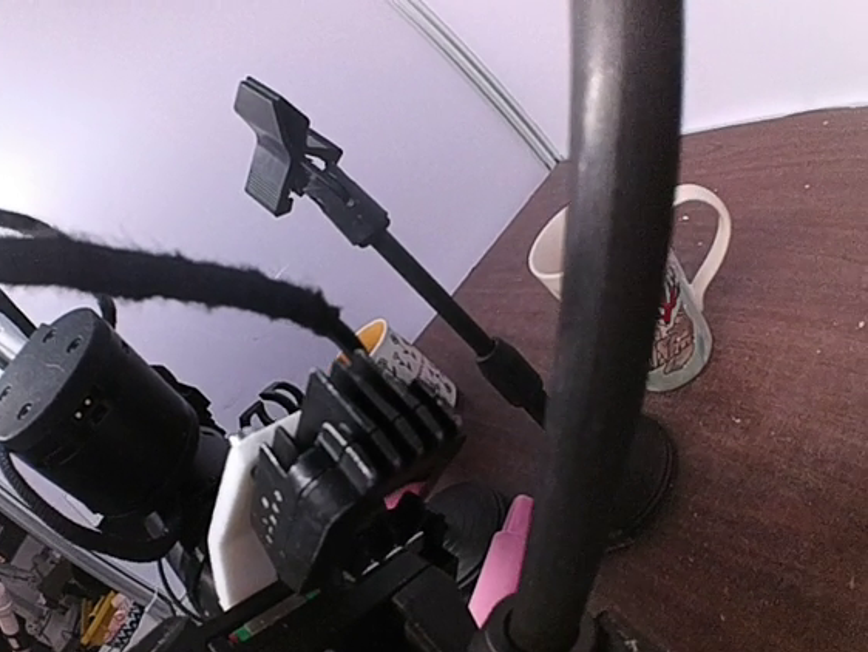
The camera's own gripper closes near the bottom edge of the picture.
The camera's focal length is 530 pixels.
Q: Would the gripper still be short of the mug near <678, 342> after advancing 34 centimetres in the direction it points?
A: no
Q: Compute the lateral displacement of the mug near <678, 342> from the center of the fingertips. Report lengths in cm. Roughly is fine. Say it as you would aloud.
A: right twenty centimetres
